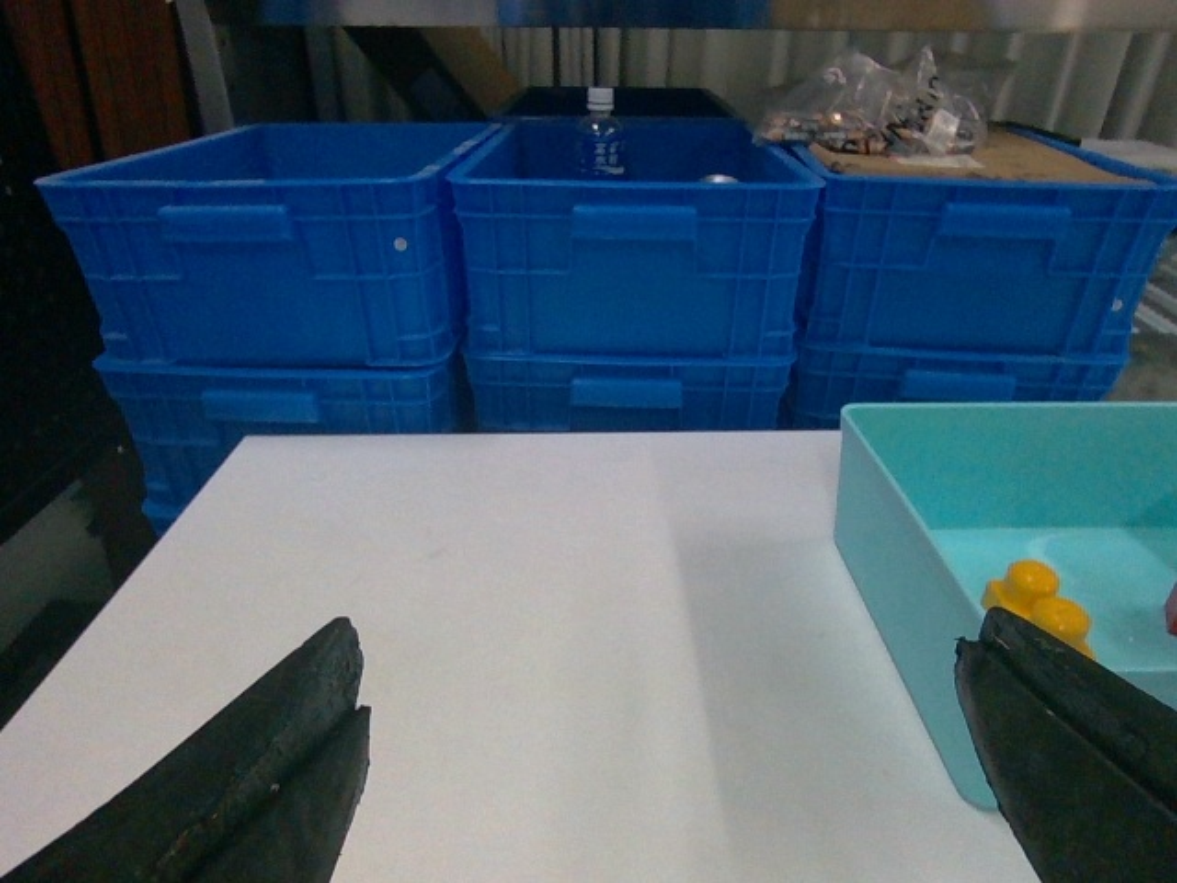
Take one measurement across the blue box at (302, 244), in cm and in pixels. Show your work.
Actual size ≈ 30.8 cm
Edge pixels: (72, 244), (458, 244)
Size in the image = 458 - 72 = 386 px
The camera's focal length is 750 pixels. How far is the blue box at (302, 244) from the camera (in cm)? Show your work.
Distance from the camera = focal length · actual size / size in the image = 750 · 30.8 / 386 = 59.8 cm
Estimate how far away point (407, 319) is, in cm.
62.3
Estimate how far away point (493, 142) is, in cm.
77.8
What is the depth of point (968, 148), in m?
0.82
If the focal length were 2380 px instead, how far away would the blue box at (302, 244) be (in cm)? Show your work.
Distance from the camera = focal length · actual size / size in the image = 2380 · 30.8 / 386 = 189.9 cm
